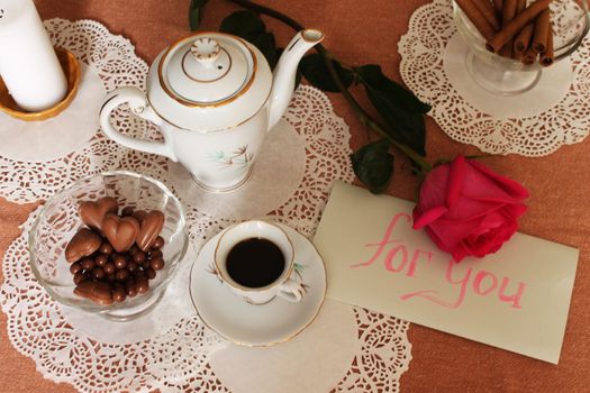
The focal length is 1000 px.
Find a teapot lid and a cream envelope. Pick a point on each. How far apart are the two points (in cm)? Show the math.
Teapot lid: at (207, 70), depth ≈ 76.4 cm
Cream envelope: at (439, 283), depth ≈ 83.2 cm
Difference across the image ≈ 25.3 cm
Depth difference = 83.2 − 76.4 = 6.8 cm
Straight-line distance = √(difference across the image² + depth difference²) = √(25.3² + 6.8²) = 26.2 cm
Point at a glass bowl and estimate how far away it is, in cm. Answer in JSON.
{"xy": [71, 222], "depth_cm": 83.5}
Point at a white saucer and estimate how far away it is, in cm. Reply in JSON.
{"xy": [257, 316], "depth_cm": 81.0}
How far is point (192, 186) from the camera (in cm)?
87.6
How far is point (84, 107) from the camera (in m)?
0.92
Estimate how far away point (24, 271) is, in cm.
83.5
